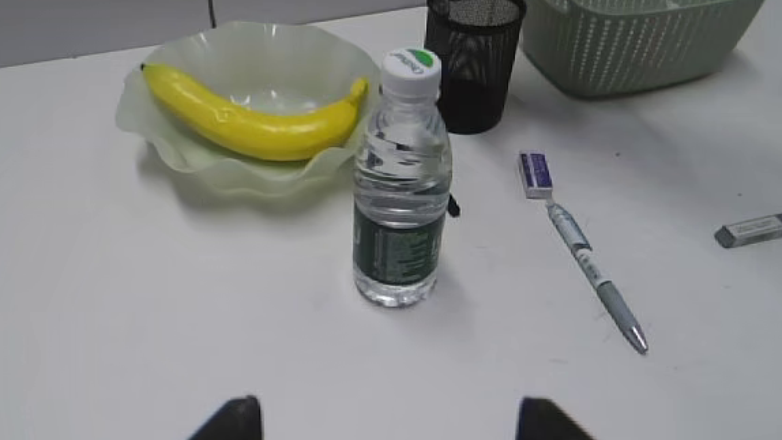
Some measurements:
- the bottle span across: 5 cm
- the bottle distance to camera: 36 cm
- distance camera to the grey pen: 50 cm
